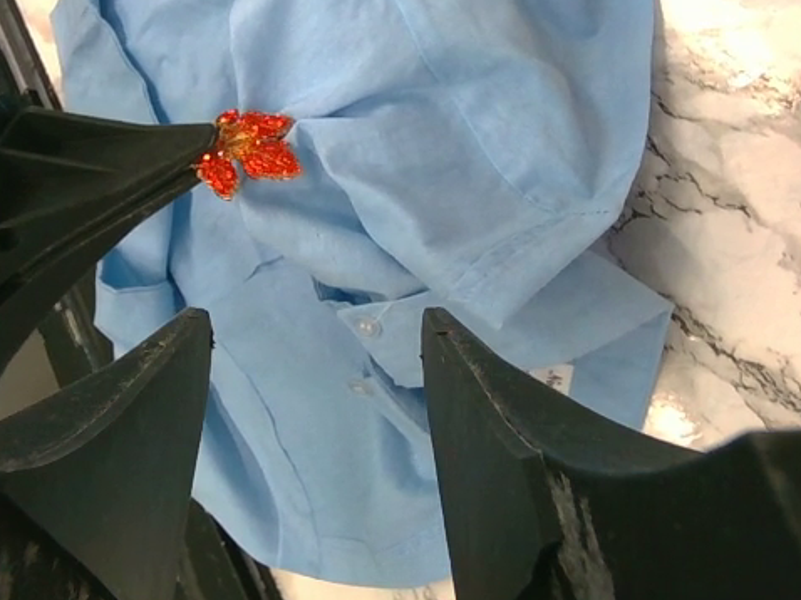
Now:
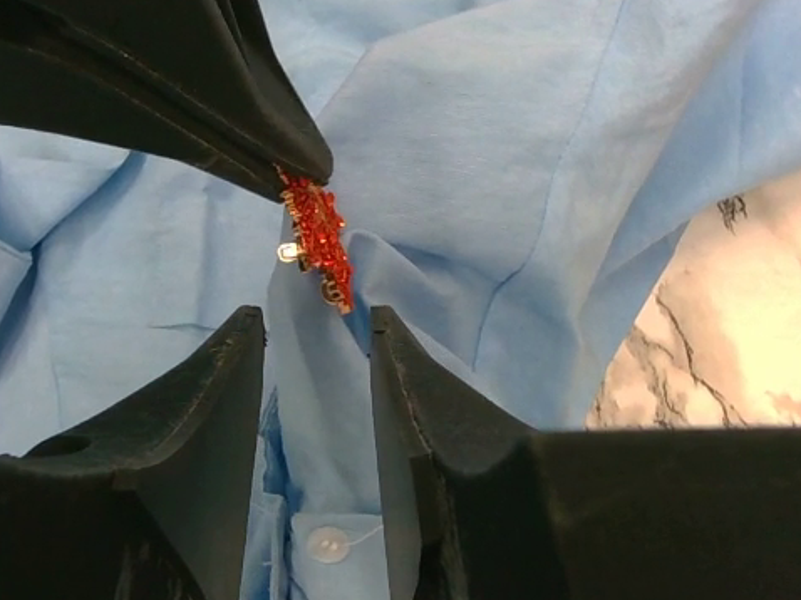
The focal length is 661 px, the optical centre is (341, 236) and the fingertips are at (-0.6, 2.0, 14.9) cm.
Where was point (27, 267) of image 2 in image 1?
[170, 289]
